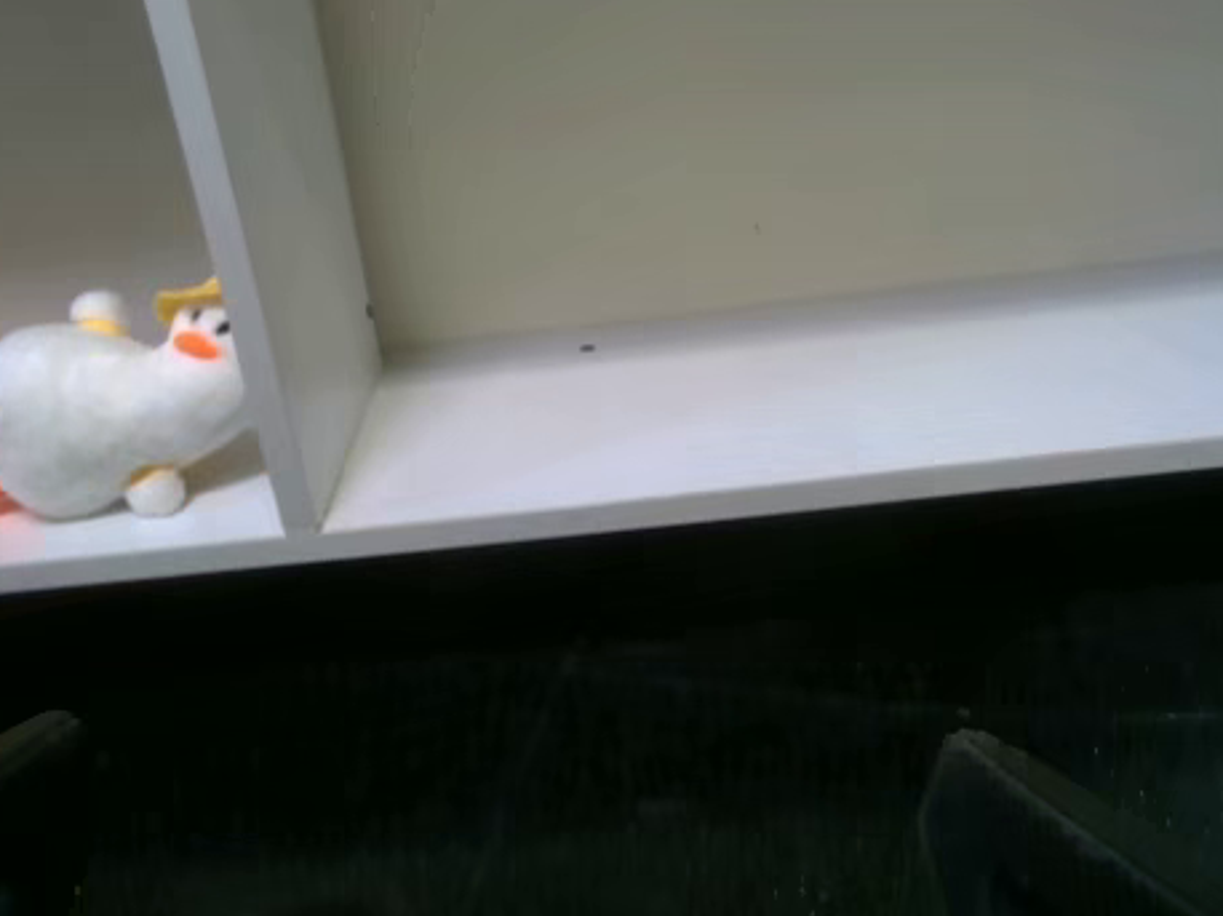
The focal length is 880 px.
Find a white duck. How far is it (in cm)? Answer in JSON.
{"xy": [102, 409], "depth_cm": 33.1}
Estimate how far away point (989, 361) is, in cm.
39.0
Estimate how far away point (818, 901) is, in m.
0.262
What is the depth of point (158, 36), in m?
0.252
